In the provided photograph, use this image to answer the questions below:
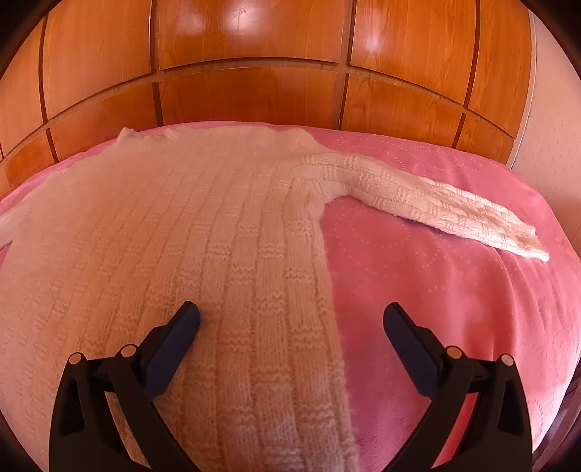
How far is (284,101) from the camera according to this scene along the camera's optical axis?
38.6 centimetres

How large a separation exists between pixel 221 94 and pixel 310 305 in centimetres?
42.7

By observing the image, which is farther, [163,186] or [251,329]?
[163,186]

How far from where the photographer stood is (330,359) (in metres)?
0.096

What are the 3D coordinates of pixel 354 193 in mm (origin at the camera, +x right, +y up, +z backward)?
(60, 45, -199)

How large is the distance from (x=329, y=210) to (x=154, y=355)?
16.4 cm

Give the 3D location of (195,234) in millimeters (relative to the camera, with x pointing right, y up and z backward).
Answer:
(-64, 5, -144)

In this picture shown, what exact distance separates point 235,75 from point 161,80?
0.156 m

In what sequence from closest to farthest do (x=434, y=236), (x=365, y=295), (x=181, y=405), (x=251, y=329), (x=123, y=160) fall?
(x=181, y=405) < (x=251, y=329) < (x=365, y=295) < (x=434, y=236) < (x=123, y=160)

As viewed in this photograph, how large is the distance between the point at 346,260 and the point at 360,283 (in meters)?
0.020

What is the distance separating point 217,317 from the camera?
0.351 ft

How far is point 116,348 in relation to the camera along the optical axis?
0.080 metres

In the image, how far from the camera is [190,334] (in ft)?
0.307

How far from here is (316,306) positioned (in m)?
0.118

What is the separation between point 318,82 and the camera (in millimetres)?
362

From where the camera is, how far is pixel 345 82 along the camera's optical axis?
36.4 cm

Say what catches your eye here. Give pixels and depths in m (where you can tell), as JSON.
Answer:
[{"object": "cream knitted sweater", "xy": [182, 236]}, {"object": "pink blanket", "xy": [436, 291], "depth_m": 0.131}, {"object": "glossy wooden wardrobe", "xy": [254, 73], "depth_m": 0.335}]

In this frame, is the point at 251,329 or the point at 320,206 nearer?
the point at 251,329
